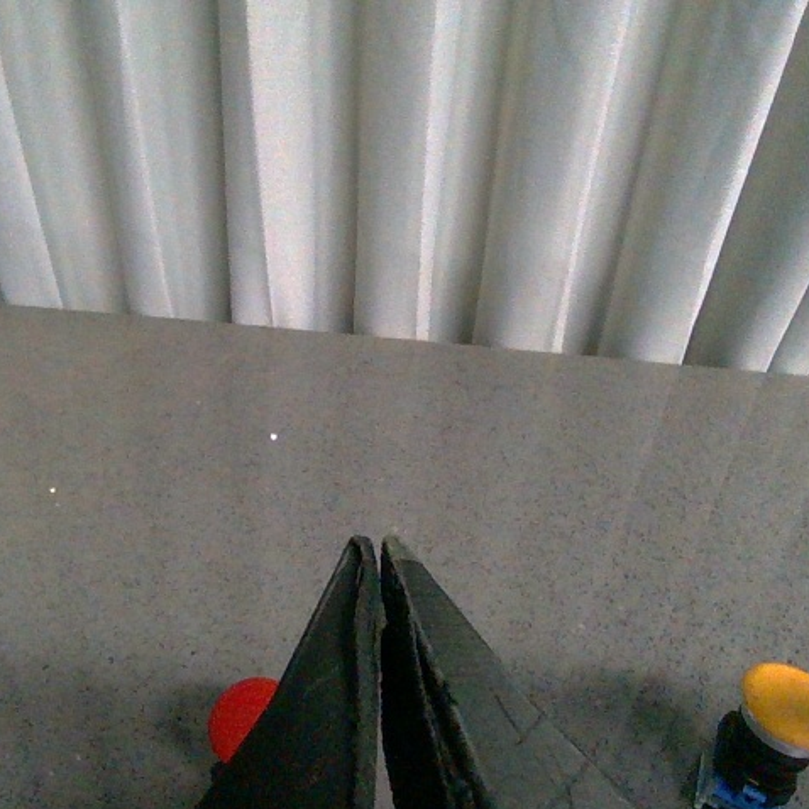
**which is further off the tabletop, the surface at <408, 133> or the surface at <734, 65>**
The surface at <734, 65> is higher.

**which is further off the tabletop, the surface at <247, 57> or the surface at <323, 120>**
It's the surface at <247, 57>.

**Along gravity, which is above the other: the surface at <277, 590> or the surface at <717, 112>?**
The surface at <717, 112> is higher.

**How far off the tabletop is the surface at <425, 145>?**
It's 205 millimeters up.

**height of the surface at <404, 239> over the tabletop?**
It's 116 millimeters up.

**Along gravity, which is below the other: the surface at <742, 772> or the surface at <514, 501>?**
It's the surface at <514, 501>.

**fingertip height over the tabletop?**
The drop is 238 millimeters.

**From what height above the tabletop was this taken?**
The camera is at 309 millimeters.

